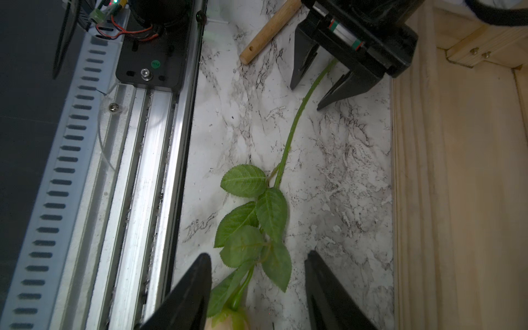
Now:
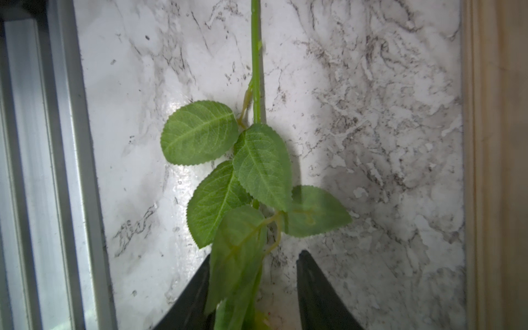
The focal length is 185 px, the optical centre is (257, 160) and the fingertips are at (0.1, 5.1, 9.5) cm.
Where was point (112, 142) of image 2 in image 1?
[198, 169]
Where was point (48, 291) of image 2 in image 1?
[131, 254]
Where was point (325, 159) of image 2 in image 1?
[319, 204]
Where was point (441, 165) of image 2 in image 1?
[381, 221]
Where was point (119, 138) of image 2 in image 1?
[204, 167]
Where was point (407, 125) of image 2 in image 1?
[363, 194]
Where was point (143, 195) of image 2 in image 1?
[210, 205]
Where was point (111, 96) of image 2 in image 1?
[204, 143]
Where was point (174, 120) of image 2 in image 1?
[236, 168]
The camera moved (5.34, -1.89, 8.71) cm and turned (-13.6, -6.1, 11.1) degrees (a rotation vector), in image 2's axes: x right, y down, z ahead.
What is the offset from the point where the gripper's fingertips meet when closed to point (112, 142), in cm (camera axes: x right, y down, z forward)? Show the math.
In image 1: (198, 169)
Lens distortion: small
Without the rotation = (198, 169) rotated by (13.6, 6.1, -11.1) degrees = (217, 134)
Shift in x = 217 − 112 = 105 px
Pixels from centre = 217 − 257 = -40 px
Depth = (focal length × move right − pixels from centre × move ahead) ÷ shift = (185 × 5.34 − (-40) × 8.71) ÷ 105 = (987.9 − (-348.4)) ÷ 105 = 1336.3 ÷ 105 = 12.7 cm
Right of the camera ≈ -10.0 cm
Down from the camera ≈ -1.1 cm
From the fingertips = (right, down, depth) − fingertips = (-10.0, -1.1, 12.7) − (0.1, 5.1, 9.5) = (-10.1, -6.2, 3.2) cm
Is that point where the fingertips would close? no
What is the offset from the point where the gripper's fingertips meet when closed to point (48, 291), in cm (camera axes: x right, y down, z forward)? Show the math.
In image 1: (131, 254)
Lens distortion: small
Without the rotation = (131, 254) rotated by (13.6, 6.1, -11.1) degrees = (181, 217)
Shift in x = 181 − 48 = 133 px
Pixels from centre = 181 − 257 = -76 px
Depth = (focal length × move right − pixels from centre × move ahead) ÷ shift = (185 × 5.34 − (-76) × 8.71) ÷ 133 = (987.9 − (-661.96)) ÷ 133 = 1649.86 ÷ 133 = 12.4 cm
Right of the camera ≈ -14.0 cm
Down from the camera ≈ 8.3 cm
From the fingertips = (right, down, depth) − fingertips = (-14.0, 8.3, 12.4) − (0.1, 5.1, 9.5) = (-14.1, 3.2, 2.9) cm
Is that point where the fingertips would close? no
